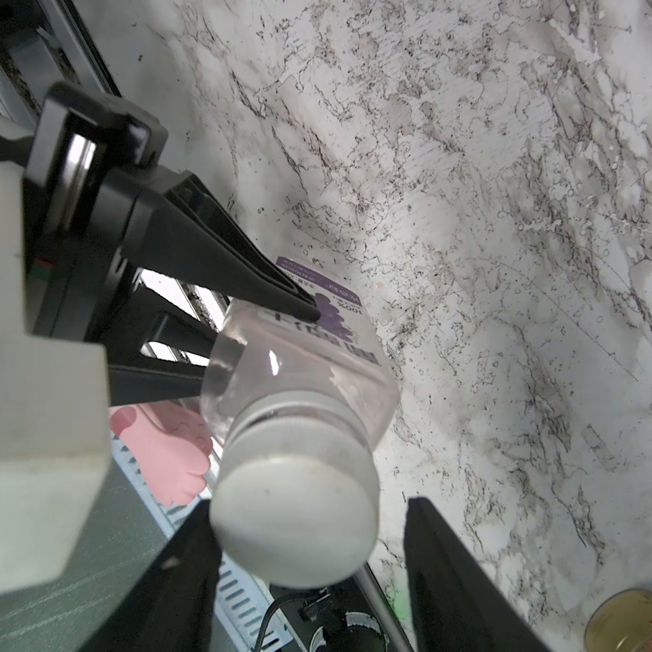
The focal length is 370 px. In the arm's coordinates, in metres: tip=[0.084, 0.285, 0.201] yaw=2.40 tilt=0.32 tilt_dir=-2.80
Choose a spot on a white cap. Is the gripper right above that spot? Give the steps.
White cap: pixel (296, 519)
Spot straight below the gripper: (321, 524)
Error right in the image ≈ -0.007 m
Error up in the image ≈ 0.008 m
Image right, in the arm's axes = (cos(yaw), sin(yaw)) = (cos(2.40), sin(2.40)) = (-0.737, 0.675)
Image up, in the arm's axes = (-sin(yaw), cos(yaw)) = (-0.675, -0.737)
Move = error right * image right + error up * image up = -0.007 * (-0.737, 0.675) + 0.008 * (-0.675, -0.737) = (0.000, -0.011) m
New position = tip + move = (0.084, 0.285) + (0.000, -0.011) = (0.084, 0.274) m
Distance to move = sqrt(0.000^2 + (-0.011)^2) = 0.011 m
Lined up (within 0.02 m)? 0.011 < 0.02, so yes
